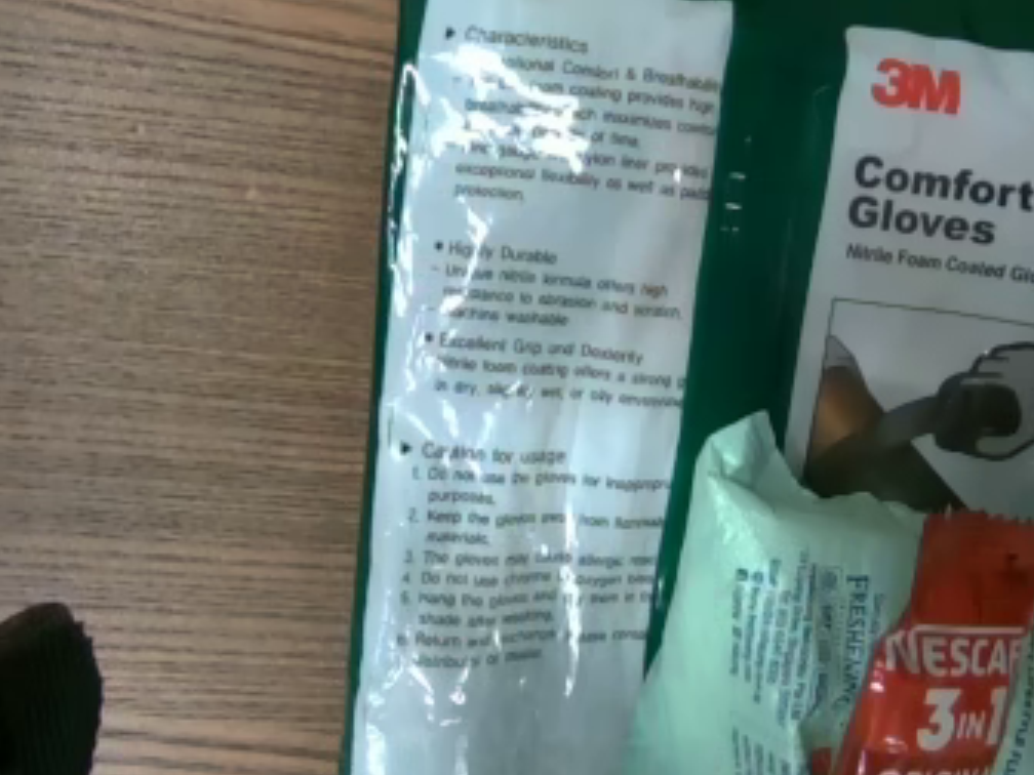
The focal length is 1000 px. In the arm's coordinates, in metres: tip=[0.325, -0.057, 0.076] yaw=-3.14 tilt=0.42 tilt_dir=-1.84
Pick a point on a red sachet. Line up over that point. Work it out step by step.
Red sachet: pixel (927, 730)
Going straight down, the gripper lands at: (557, 487)
Gap right in the picture: about 0.046 m
Gap up in the picture: about -0.023 m
Picture right, in the arm's axes = (cos(yaw), sin(yaw)) = (cos(-3.14), sin(-3.14)) = (-1.000, -0.002)
Picture up, in the arm's axes = (-sin(yaw), cos(yaw)) = (0.002, -1.000)
Move = gap right * picture right + gap up * picture up = 0.046 * (-1.000, -0.002) + (-0.023) * (0.002, -1.000) = (-0.046, 0.023) m
New position = tip + move = (0.325, -0.057) + (-0.046, 0.023) = (0.279, -0.034) m
Distance to move = sqrt((-0.046)^2 + 0.023^2) = 0.051 m
Lined up already (within 0.02 m)? 0.051 >= 0.02, so no
